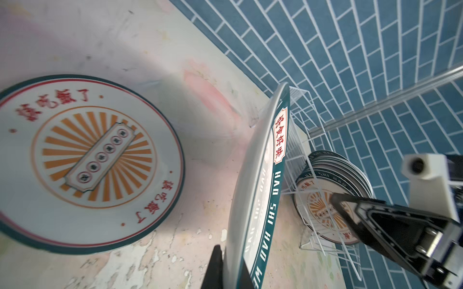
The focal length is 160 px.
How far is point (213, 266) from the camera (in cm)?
7.5
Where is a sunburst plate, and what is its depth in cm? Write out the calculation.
Pixel: (82, 160)
Edges: (92, 77), (92, 252)
Span in the image = 252 - 77 = 175 px
Real span ≈ 18.8 cm
Distance = focal length * real span / span in the image = 160 * 18.8 / 175 = 17.2 cm
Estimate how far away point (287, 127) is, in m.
0.177
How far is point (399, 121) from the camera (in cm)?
66.7
